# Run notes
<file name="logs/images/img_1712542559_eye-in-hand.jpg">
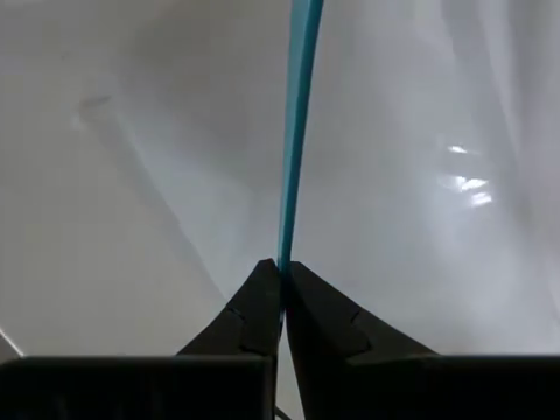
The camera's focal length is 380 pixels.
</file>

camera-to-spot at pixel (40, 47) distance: 5.3 inches
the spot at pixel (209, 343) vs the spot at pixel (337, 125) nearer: the spot at pixel (209, 343)
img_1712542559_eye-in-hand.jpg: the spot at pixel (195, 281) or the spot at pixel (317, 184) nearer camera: the spot at pixel (317, 184)
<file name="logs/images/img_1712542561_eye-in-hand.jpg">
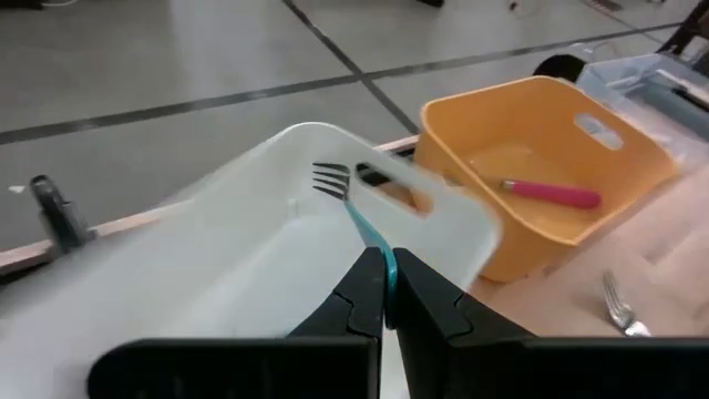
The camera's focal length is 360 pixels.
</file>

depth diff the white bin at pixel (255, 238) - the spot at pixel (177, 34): -70.1 inches
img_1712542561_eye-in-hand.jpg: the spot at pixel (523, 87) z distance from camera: 13.4 inches
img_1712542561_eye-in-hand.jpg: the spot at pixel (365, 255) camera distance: 3.9 inches
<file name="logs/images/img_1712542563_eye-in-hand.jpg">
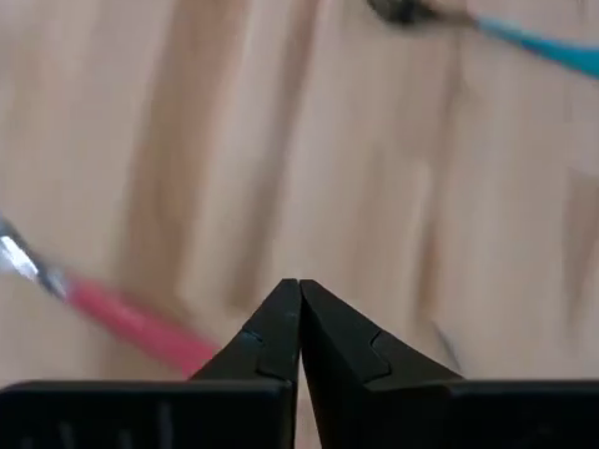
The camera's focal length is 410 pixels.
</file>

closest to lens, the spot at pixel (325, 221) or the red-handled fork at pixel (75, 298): the red-handled fork at pixel (75, 298)
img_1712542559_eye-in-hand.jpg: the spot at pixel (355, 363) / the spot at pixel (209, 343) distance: 0.9 inches
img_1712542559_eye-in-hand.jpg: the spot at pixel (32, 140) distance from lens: 6.1 inches
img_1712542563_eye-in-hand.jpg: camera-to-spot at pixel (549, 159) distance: 10.9 inches
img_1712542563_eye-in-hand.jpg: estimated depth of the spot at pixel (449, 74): 10.6 inches
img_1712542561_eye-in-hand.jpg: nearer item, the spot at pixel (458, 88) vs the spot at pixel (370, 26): the spot at pixel (458, 88)
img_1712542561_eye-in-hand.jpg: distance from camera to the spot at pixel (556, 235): 12.6 inches
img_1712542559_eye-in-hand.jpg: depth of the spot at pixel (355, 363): 2.2 inches
